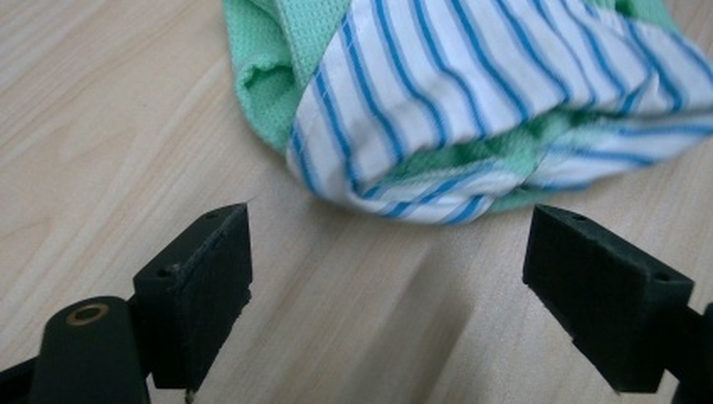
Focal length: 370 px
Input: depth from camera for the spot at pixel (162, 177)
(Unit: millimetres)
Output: Around 134 mm
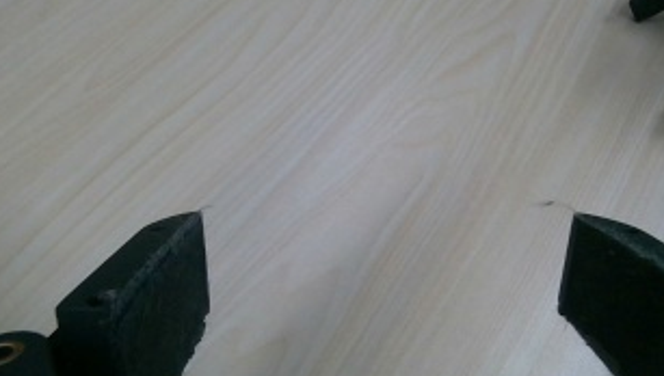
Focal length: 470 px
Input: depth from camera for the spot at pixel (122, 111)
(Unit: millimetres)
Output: Around 274 mm
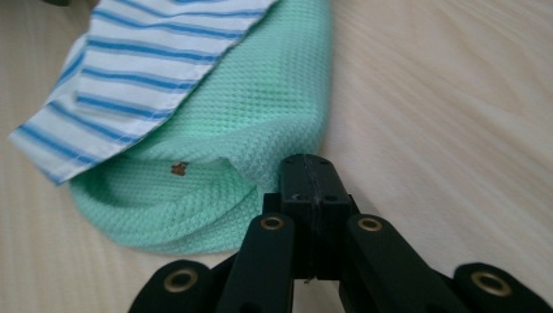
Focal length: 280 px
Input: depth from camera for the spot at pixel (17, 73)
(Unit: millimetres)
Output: Around 180 mm
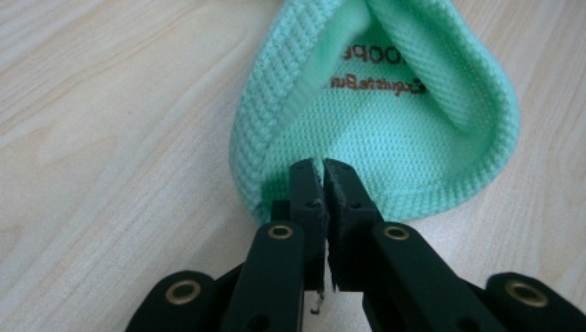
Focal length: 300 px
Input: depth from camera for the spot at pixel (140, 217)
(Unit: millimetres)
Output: Around 106 mm
